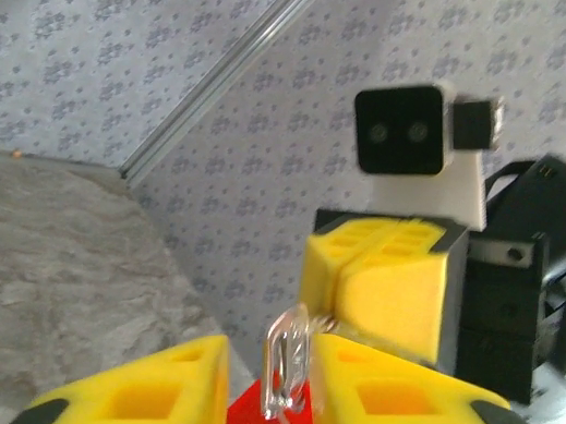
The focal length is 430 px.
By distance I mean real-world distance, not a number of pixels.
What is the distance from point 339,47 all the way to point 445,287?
30.24 inches

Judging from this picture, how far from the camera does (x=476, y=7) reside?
0.74 m

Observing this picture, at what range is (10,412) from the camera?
42.7 cm

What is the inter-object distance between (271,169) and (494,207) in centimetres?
64.3

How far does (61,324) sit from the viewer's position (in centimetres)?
54.3

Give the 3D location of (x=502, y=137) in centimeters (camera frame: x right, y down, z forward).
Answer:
(36.7, -12.5, 72.7)

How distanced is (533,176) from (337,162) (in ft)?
1.92

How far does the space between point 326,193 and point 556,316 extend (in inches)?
22.80

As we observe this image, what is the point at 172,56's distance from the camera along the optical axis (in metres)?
0.77

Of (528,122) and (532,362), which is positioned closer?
(532,362)

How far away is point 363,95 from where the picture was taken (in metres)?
0.20

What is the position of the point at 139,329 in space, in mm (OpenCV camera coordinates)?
(-220, 179, 648)

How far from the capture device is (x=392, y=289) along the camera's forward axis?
12.8 centimetres

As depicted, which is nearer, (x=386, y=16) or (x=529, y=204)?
(x=529, y=204)

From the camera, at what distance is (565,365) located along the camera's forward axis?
270 millimetres

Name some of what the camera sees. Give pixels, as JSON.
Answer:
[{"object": "keyring", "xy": [285, 366]}]

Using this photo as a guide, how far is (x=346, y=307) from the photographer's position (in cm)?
12.4

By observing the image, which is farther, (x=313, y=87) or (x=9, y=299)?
(x=313, y=87)
